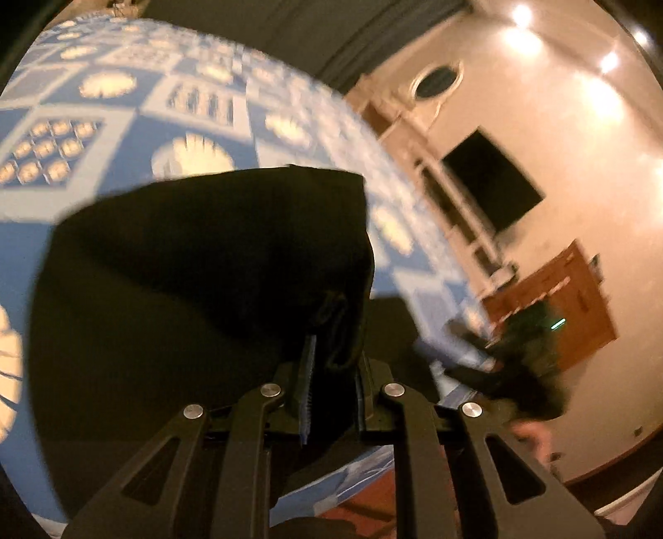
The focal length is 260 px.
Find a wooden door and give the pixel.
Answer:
(567, 302)

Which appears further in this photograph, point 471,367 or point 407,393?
point 471,367

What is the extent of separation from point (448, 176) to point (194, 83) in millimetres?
1912

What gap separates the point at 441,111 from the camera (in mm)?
1999

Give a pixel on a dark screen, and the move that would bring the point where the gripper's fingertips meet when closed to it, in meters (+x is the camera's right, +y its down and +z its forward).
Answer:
[493, 182], offset (1.173, -0.723, 1.352)

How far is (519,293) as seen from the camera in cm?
123.4

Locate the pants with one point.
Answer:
(207,269)

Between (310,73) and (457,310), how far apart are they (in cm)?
297.0

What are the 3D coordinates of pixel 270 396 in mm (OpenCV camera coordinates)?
(-19, 37, 70)

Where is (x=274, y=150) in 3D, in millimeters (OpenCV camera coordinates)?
(-104, -231, 413)

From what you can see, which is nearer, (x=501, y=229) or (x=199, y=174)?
(x=199, y=174)

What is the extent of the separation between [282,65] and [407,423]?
1.582m

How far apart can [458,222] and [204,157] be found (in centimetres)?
177.2

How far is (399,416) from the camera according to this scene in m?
0.064

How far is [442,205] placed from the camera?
1765 mm

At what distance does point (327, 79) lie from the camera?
2.336 meters

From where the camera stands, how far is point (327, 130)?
0.689m

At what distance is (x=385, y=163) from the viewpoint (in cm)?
88.2

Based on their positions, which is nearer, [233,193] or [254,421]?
[254,421]

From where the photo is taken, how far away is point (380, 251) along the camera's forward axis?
1.471ft
